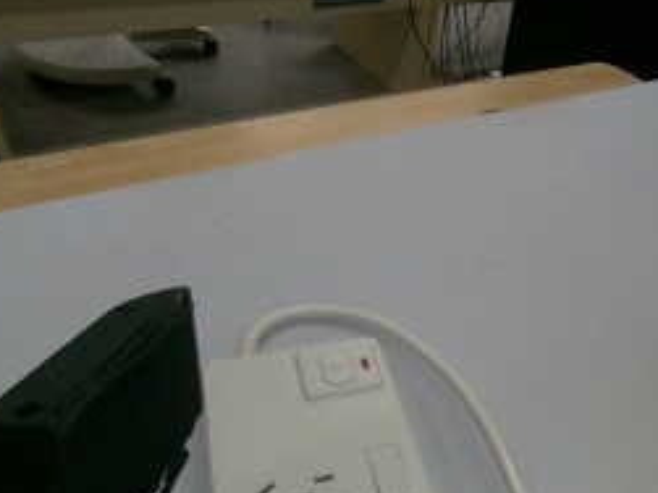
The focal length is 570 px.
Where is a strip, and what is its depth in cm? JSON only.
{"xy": [334, 473], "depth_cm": 22.9}
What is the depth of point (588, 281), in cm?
37.4
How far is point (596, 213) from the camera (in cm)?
43.5
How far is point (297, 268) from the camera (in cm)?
35.0
